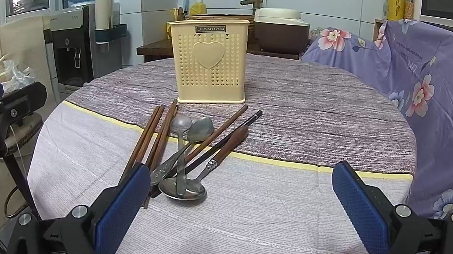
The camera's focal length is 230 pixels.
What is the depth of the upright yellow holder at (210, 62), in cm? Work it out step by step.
Physical size ≈ 13.1 cm
Edges: (174, 61), (245, 61)
Apparent size = 245 - 174 = 71 px
Depth = focal length · physical size / apparent size = 230 · 13.1 / 71 = 42.4 cm
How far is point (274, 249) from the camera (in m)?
0.159
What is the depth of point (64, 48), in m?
0.914
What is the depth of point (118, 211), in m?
0.071
